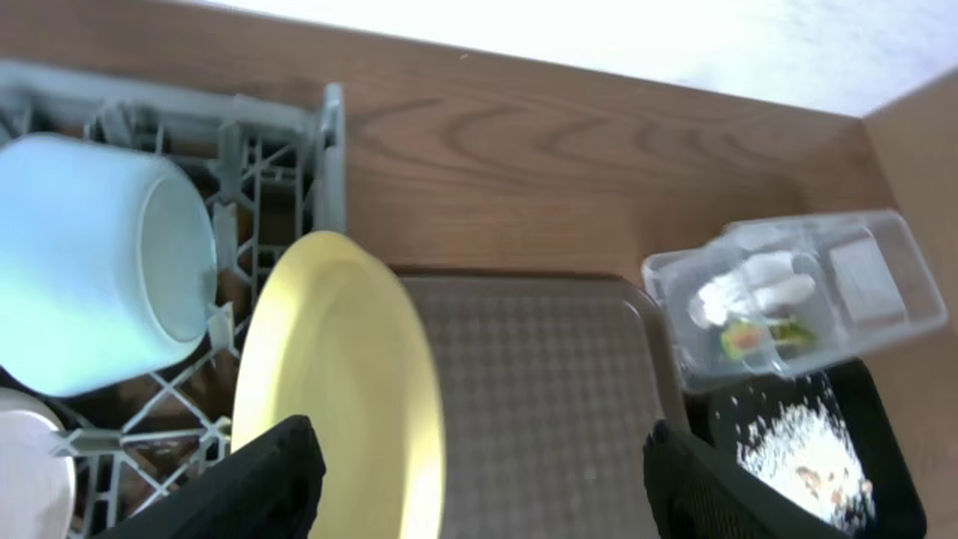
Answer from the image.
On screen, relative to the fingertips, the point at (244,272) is higher.
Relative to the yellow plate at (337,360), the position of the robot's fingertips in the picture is lower.
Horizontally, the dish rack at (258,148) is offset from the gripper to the left.
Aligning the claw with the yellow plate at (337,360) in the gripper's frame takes 71 mm to the left and 72 mm down.
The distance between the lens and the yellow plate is 238 mm.
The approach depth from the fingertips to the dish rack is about 269 mm.
